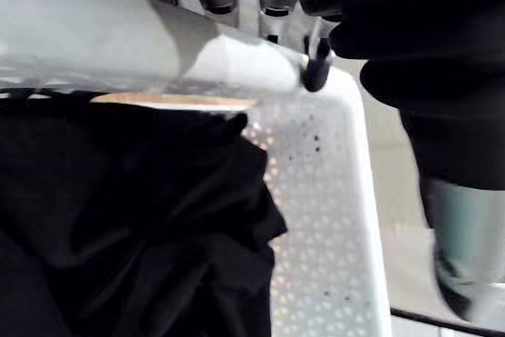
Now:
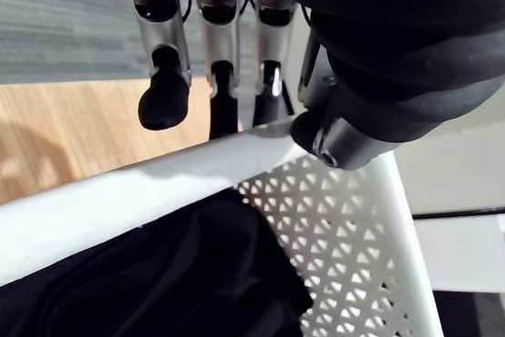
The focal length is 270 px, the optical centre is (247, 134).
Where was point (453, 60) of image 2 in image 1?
on the gripper
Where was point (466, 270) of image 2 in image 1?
out of view
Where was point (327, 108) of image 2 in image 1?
on the gripper
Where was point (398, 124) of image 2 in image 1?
on the gripper
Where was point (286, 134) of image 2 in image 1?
moved
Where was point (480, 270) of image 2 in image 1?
out of view
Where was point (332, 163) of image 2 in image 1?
on the gripper
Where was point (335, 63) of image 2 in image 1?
on the gripper
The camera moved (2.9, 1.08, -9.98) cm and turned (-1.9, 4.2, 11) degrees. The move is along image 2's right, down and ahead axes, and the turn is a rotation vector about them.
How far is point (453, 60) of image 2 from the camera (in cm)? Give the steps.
In image 1: it moves with the camera, so can't triangulate
Depth ≈ 4.4 cm
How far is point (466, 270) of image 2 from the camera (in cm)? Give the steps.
In image 1: out of view, so can't triangulate
Depth ≈ 44.0 cm
